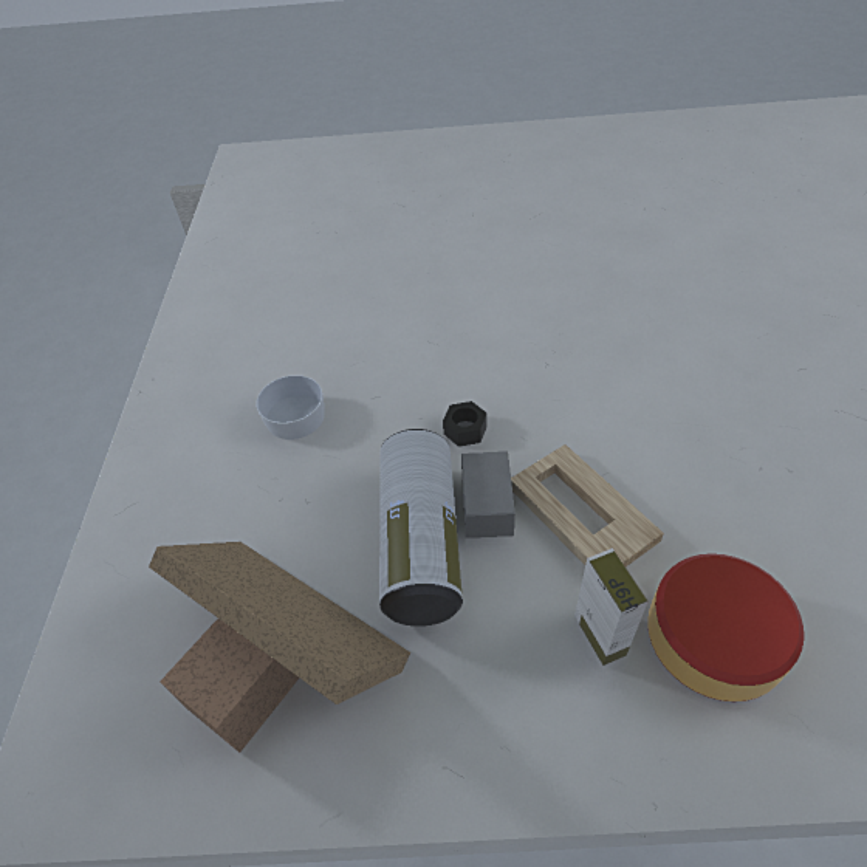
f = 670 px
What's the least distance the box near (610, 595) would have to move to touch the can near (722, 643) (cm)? 1.7
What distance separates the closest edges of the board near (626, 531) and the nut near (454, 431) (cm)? 4.8
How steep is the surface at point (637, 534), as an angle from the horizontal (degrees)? 0
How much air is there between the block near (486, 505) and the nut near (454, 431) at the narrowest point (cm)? 3.1
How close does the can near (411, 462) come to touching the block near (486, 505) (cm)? 0.6
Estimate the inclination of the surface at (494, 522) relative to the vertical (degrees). 1
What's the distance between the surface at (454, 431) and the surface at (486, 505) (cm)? 8.6
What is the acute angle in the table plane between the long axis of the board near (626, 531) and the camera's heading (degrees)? 31
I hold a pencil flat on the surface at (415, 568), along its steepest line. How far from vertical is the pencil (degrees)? 87
